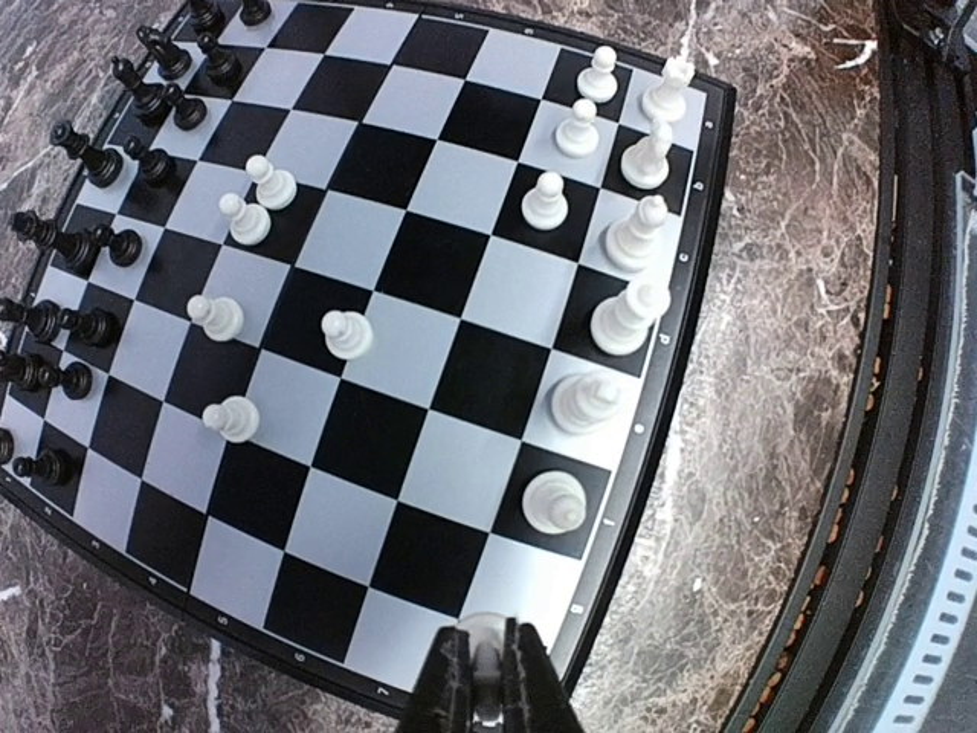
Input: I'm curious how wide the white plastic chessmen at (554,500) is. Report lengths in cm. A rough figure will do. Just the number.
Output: 2
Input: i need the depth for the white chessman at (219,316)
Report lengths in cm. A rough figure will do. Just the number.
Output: 17
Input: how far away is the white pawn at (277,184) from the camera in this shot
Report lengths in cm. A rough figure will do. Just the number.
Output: 17
